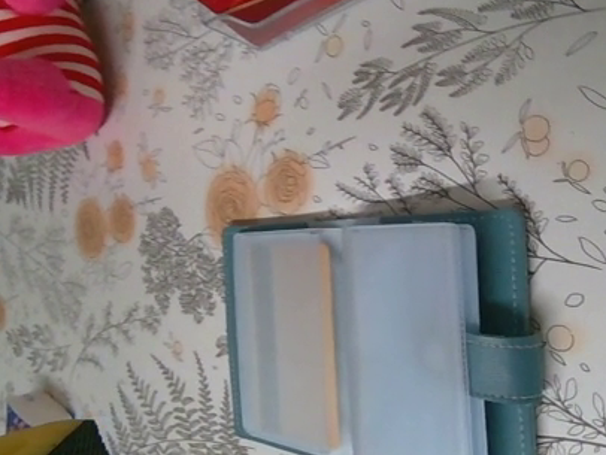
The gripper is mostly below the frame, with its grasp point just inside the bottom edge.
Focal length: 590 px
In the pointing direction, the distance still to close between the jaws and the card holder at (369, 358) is 0.109m.
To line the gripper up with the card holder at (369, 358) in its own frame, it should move 0.007m left and 0.069m down.
